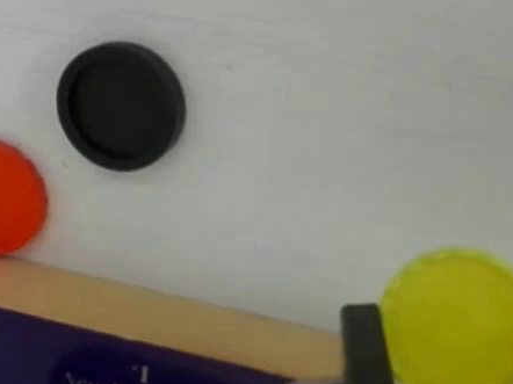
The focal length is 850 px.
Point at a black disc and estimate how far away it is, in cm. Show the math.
Location: (121, 102)
Endpoints: (74, 59), (167, 151)
Size in the image = sqrt((167 - 74)^2 + (151 - 59)^2) = 131 px
Physical size: about 3.2 cm
Depth = focal length * physical size / size in the image = 850 * 3.2 / 131 = 20.8 cm
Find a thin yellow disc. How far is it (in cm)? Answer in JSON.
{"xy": [462, 320], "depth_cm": 16.6}
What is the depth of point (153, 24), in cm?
21.0
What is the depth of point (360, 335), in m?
0.15
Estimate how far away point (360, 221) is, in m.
0.22
